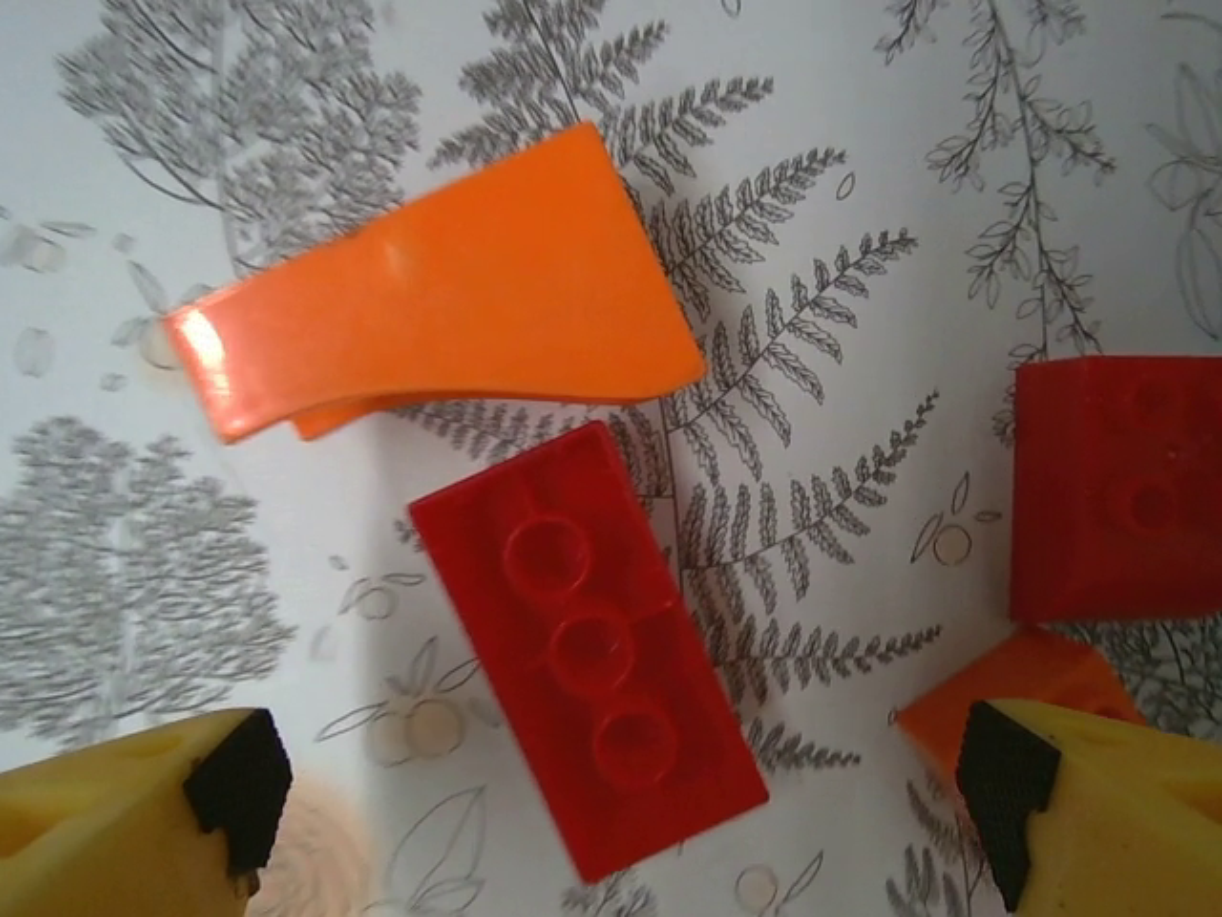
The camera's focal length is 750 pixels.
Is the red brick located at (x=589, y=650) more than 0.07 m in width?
no

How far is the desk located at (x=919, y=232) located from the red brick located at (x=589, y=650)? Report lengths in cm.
~9.4 cm

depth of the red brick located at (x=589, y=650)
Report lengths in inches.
~4.4 in

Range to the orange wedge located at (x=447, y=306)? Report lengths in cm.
~9.9 cm

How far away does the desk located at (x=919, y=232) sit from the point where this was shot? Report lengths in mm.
~134 mm

